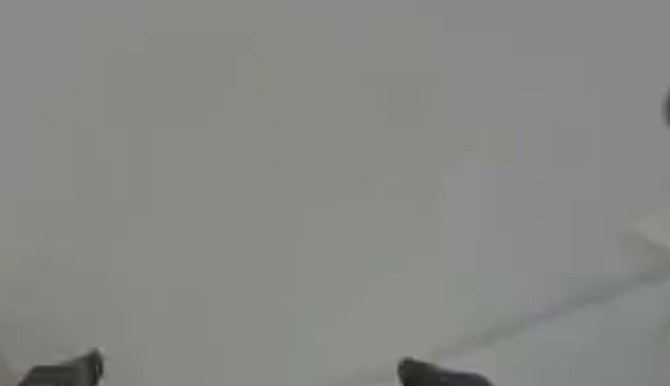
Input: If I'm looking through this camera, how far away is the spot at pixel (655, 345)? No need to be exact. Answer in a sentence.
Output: The depth is 605 mm.
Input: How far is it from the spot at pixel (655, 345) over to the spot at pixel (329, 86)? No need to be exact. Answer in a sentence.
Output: I'd say 312 mm.
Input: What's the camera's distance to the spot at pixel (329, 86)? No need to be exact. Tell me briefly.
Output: About 616 mm from the camera.
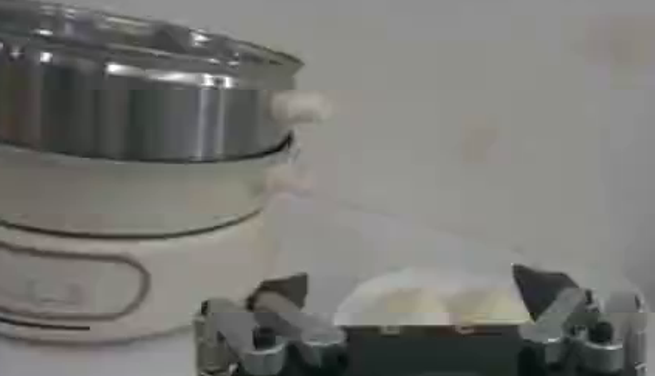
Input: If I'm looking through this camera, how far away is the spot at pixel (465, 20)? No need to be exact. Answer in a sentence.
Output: The depth is 654 mm.
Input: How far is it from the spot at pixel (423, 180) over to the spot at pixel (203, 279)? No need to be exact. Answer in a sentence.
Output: I'd say 411 mm.
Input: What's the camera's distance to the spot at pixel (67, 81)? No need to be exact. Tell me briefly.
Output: About 320 mm from the camera.
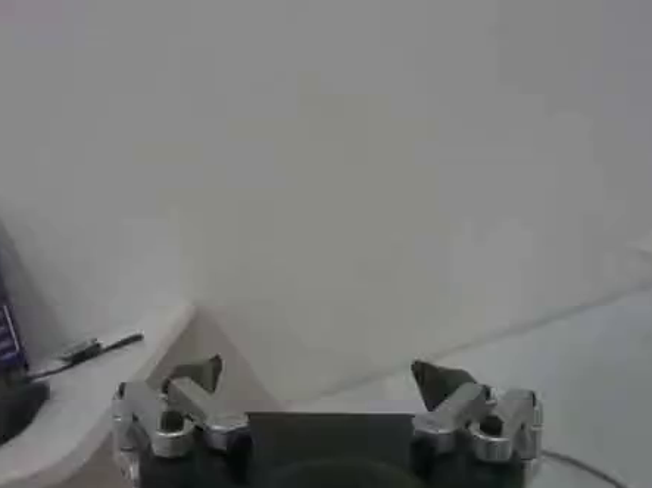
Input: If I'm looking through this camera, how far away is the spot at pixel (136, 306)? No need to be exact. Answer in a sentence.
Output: The depth is 702 mm.
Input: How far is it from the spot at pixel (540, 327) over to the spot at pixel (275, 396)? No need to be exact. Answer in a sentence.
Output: I'd say 388 mm.
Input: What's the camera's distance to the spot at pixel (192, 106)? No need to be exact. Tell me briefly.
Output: About 618 mm from the camera.
